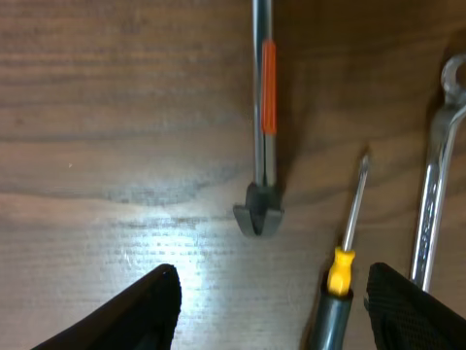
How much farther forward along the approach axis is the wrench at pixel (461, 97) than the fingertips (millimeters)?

79 millimeters

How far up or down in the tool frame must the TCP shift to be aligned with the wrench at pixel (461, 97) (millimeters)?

Up: 42 millimeters

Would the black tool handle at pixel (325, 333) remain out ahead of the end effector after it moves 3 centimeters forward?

Yes

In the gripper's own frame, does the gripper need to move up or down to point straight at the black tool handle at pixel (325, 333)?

Down

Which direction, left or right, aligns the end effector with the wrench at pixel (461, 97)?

Right

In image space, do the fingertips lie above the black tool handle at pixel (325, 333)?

Yes

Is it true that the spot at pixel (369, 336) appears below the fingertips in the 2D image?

Yes

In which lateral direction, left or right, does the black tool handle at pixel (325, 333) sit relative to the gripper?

Right

